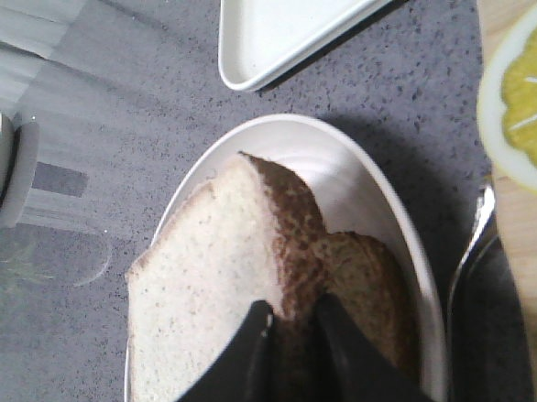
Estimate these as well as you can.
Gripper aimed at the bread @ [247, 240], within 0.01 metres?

No.

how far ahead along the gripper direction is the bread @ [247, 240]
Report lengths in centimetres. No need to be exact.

Around 2 centimetres.

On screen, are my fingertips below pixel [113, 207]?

Yes.

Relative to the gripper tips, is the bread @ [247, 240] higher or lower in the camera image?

Higher.

